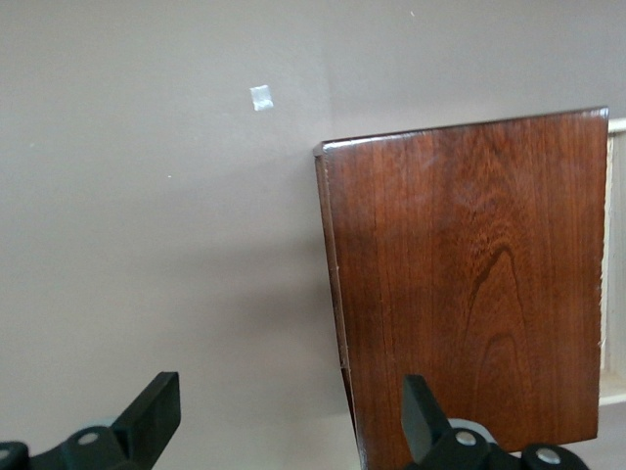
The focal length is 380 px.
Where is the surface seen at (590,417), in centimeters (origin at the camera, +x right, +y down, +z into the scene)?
(28.9, 18.8, 39.6)

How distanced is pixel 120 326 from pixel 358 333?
388mm

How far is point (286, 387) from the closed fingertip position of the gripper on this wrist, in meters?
0.465

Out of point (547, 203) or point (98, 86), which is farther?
point (98, 86)

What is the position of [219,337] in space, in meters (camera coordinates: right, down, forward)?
(-0.146, 0.148, 0.572)

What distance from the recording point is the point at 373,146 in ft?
1.065

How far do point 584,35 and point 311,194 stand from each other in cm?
43.3

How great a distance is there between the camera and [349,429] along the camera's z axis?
0.618 m

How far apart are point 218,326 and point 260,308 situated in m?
0.069

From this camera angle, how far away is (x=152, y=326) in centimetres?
56.2

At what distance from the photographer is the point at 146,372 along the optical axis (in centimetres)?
57.6

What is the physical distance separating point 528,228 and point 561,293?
0.076 m

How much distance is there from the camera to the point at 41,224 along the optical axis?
523 millimetres

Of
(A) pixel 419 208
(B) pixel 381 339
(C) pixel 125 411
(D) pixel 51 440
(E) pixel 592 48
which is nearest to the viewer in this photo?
(C) pixel 125 411

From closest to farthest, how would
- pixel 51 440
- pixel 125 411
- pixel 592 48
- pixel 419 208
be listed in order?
1. pixel 125 411
2. pixel 419 208
3. pixel 592 48
4. pixel 51 440

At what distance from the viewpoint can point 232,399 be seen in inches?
23.38

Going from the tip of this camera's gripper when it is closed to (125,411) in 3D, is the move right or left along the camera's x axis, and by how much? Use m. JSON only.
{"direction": "left", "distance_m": 0.050}

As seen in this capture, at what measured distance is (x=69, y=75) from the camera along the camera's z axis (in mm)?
487

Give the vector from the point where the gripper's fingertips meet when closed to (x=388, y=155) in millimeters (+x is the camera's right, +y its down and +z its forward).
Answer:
(73, -135, 163)

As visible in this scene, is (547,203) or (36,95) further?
(36,95)

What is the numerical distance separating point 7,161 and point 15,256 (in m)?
0.131

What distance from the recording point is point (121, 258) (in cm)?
53.9

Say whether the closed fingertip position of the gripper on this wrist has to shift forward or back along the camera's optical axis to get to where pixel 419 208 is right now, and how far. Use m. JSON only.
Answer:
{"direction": "forward", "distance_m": 0.174}

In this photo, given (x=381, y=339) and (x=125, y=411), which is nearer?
(x=125, y=411)

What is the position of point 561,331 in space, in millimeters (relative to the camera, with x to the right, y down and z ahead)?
(244, 91, 372)

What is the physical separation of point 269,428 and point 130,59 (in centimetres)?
57.6

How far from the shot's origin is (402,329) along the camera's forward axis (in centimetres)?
36.1
